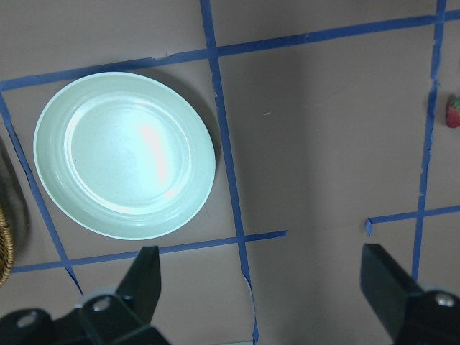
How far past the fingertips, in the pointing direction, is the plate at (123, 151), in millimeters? 231 mm
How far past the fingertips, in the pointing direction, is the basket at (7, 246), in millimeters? 212 mm
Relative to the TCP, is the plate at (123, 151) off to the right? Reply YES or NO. NO
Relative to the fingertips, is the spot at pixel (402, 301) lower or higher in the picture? lower
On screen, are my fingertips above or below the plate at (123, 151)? below
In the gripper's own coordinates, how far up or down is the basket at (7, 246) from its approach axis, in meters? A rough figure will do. 0.10 m down
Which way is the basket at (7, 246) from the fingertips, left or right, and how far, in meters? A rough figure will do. 0.28 m to the left
